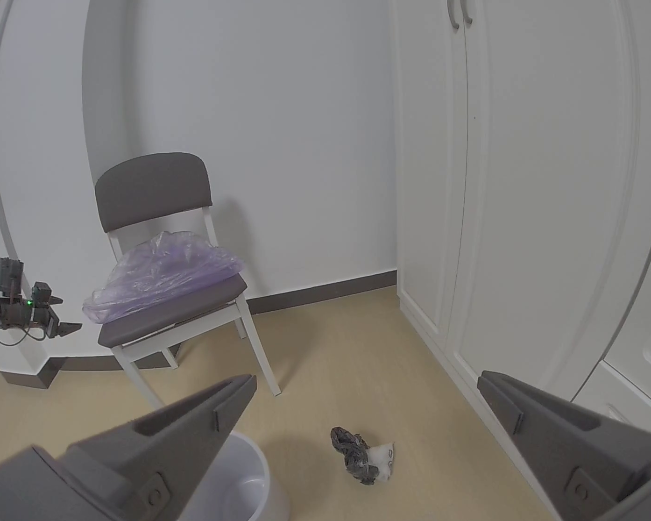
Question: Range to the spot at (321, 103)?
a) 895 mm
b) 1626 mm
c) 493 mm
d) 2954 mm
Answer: a) 895 mm

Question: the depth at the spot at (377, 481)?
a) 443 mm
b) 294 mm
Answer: a) 443 mm

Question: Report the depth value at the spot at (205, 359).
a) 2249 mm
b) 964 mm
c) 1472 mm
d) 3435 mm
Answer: b) 964 mm

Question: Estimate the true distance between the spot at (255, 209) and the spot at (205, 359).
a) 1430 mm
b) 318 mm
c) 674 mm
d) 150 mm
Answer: c) 674 mm

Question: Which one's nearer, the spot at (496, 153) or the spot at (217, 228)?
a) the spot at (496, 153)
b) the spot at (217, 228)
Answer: a) the spot at (496, 153)

